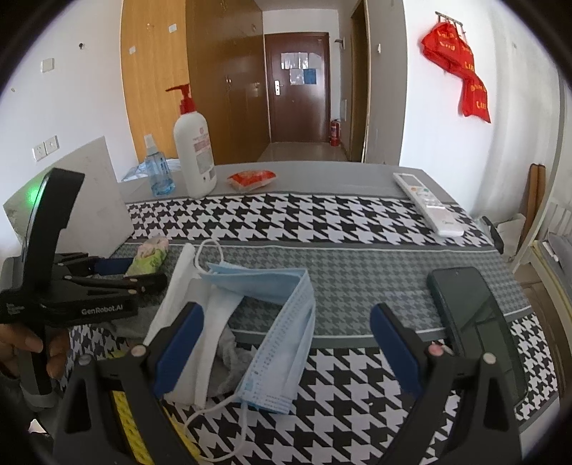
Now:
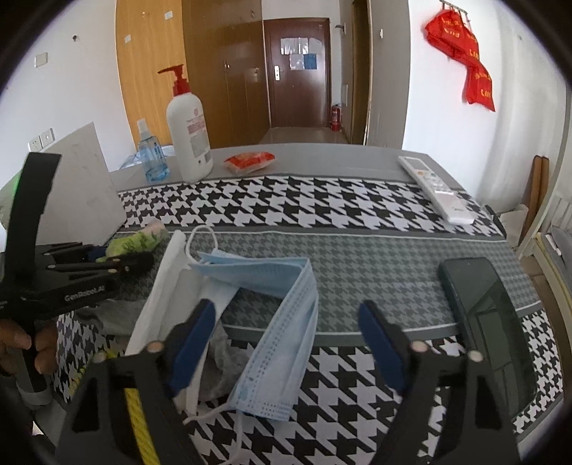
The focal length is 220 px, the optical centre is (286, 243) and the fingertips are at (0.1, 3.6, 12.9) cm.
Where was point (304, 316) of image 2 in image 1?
[303, 320]
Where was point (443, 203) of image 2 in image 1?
[434, 217]
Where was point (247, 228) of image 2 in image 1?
[250, 243]
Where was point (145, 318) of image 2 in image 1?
[159, 322]
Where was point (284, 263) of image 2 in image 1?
[284, 273]
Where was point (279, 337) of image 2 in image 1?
[280, 337]
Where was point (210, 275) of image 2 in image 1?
[217, 284]
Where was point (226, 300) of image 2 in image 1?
[232, 307]
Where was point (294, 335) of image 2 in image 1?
[294, 336]
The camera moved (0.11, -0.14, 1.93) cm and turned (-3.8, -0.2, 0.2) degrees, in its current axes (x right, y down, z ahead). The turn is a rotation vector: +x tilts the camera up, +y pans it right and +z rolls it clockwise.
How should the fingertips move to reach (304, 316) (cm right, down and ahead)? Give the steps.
Same point in image 1: (303, 320)
Lens distortion: too large to triangulate
Depth by eye ≈ 12.5 cm
Right of the camera ≈ 1.1 cm
Down from the camera ≈ 4.3 cm
From the fingertips = (right, down, depth) - fingertips = (1.1, 4.3, 12.5) - (0.1, 3.6, 12.9) = (1.0, 0.7, -0.4) cm
Between the fingers? yes
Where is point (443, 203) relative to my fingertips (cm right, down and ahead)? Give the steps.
Same point in image 1: (434, 217)
Lens distortion: too large to triangulate
Depth by eye ≈ 22.1 cm
Right of the camera ≈ 19.8 cm
Down from the camera ≈ -5.1 cm
From the fingertips = (right, down, depth) - fingertips = (19.8, -5.1, 22.1) - (0.1, 3.6, 12.9) = (19.7, -8.7, 9.2) cm
Between the fingers? no
